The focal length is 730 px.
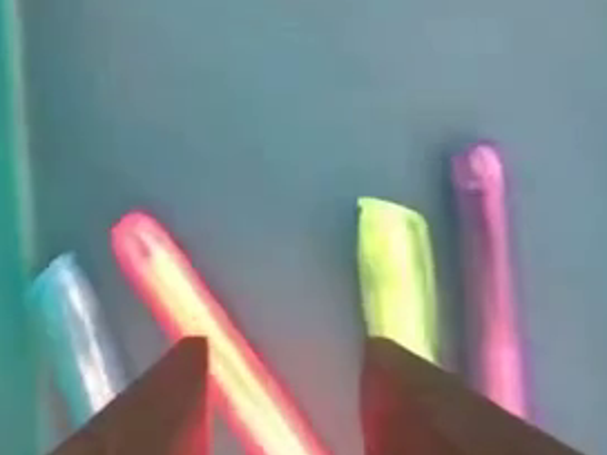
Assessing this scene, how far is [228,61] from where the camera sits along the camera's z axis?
0.468ft

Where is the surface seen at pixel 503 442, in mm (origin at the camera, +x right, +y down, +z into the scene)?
(20, 21, 74)

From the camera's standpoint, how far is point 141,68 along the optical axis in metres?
0.140

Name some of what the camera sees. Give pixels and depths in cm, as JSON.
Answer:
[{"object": "light blue marker", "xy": [72, 335], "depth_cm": 14.4}, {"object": "purple marker", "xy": [485, 286], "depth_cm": 15.4}, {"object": "green marker", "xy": [396, 275], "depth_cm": 15.0}, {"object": "pink marker", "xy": [242, 395], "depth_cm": 15.3}]

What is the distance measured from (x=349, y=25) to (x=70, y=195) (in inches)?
2.57

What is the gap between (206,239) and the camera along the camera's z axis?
149mm

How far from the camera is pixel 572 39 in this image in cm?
15.2

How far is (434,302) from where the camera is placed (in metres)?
0.156

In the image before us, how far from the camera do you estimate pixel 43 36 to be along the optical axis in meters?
0.136

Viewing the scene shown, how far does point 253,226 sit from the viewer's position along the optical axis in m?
0.150

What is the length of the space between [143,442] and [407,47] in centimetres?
10.4

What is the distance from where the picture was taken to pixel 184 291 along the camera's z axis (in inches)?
5.80

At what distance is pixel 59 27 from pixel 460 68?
0.263 ft

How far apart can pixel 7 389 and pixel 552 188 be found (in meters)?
0.123

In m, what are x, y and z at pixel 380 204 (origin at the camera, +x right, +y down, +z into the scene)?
(0.015, -0.005, 0.150)
